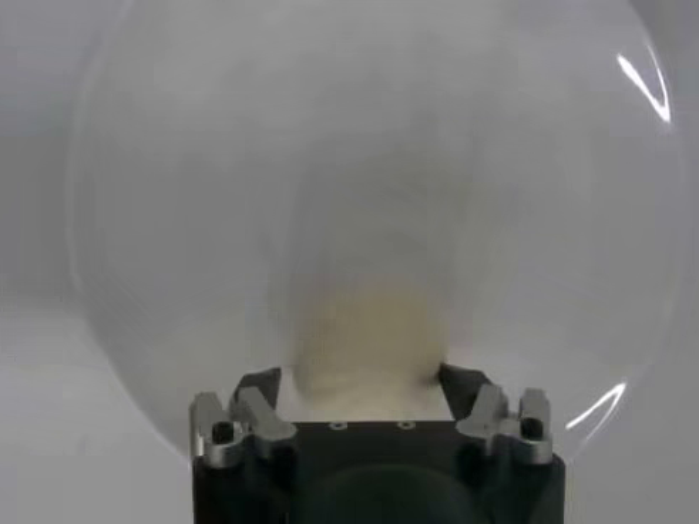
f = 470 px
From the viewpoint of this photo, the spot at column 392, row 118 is 9.6 inches away.
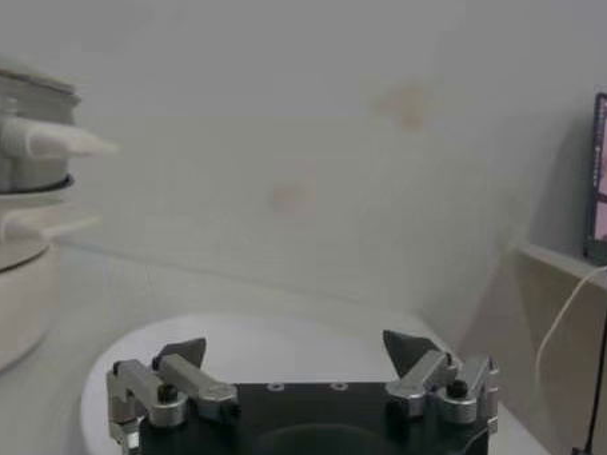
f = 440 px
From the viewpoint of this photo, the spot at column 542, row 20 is 29.3 inches away.
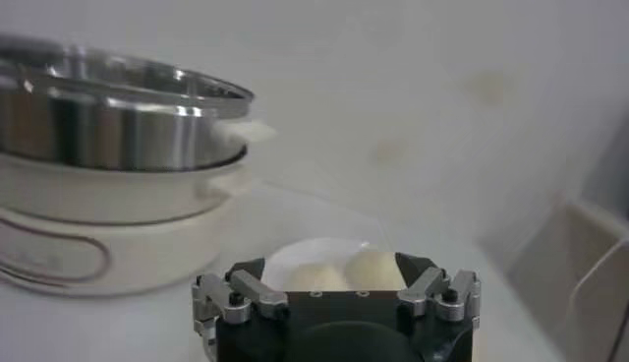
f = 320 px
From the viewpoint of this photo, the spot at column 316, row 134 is 26.9 inches away.
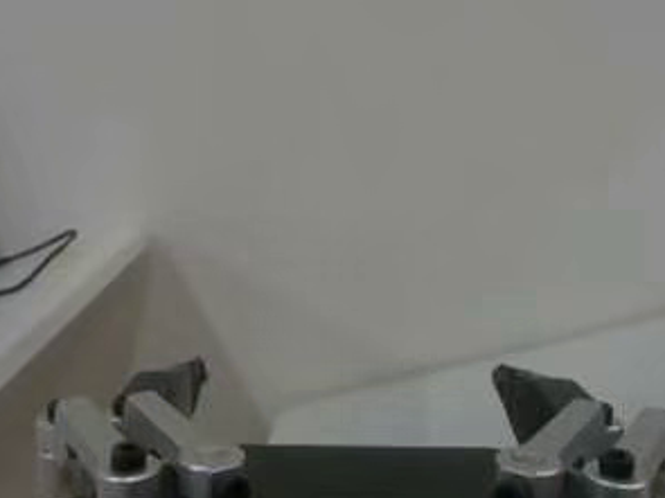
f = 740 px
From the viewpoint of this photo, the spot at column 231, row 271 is 27.4 inches away.
